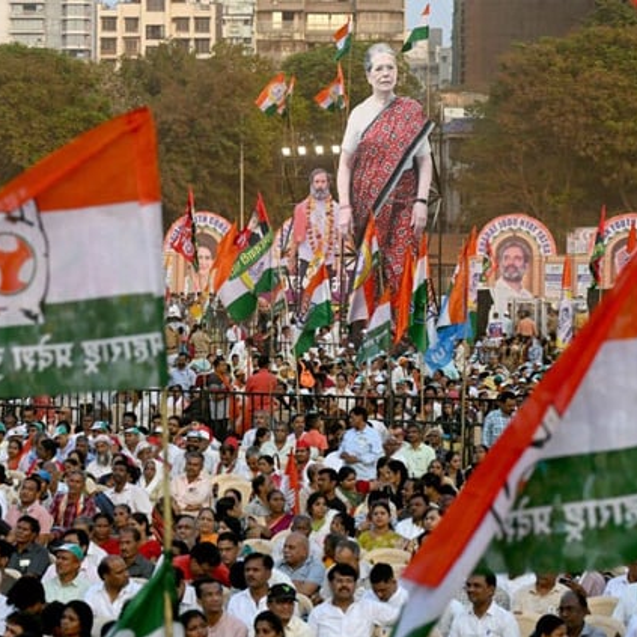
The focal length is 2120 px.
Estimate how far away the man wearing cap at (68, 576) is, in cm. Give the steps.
Edges: (66, 543), (66, 602)
Physical span: about 33.5 cm
Span in the image = 602 - 543 = 59 px
Distance = focal length * physical span / span in the image = 2120 * 33.5 / 59 = 1203.7 cm
